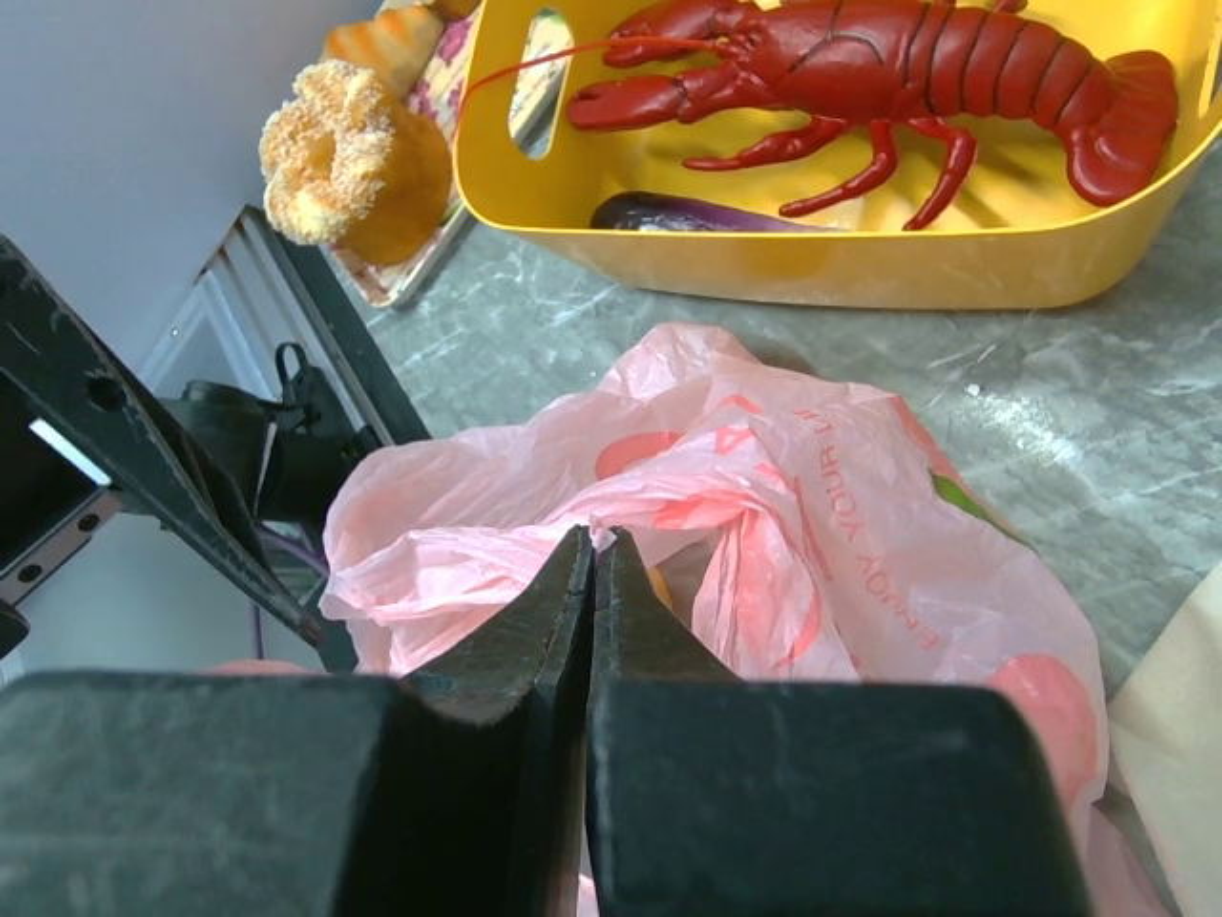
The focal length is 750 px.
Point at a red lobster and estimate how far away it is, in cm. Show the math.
Location: (875, 65)
Endpoints: (568, 114), (1177, 114)
Apparent span = 1177 - 568 = 609 px
Actual span ≈ 27.8 cm
Depth = focal length * actual span / apparent span = 750 * 27.8 / 609 = 34.2 cm
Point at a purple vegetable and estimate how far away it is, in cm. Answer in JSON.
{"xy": [646, 211], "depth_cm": 39.5}
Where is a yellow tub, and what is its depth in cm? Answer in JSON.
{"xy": [1020, 243], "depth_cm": 24.1}
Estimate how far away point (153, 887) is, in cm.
2.9
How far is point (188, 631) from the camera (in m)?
0.610
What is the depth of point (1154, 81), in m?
0.298
